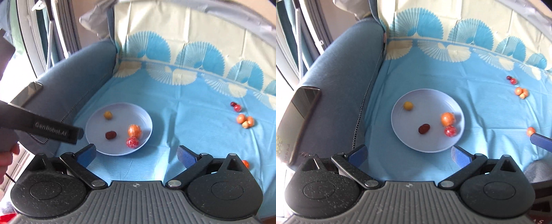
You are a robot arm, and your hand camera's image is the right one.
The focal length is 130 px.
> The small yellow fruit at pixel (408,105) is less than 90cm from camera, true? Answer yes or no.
Yes.
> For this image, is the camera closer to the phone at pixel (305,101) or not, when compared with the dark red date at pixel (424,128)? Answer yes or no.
Yes.
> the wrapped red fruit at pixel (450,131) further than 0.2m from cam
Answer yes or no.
Yes.
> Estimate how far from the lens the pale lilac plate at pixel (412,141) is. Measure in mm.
Around 307mm.
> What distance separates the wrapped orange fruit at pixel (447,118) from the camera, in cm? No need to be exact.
Around 32cm.
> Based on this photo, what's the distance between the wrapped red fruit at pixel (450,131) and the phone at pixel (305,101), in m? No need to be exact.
Around 0.33m.
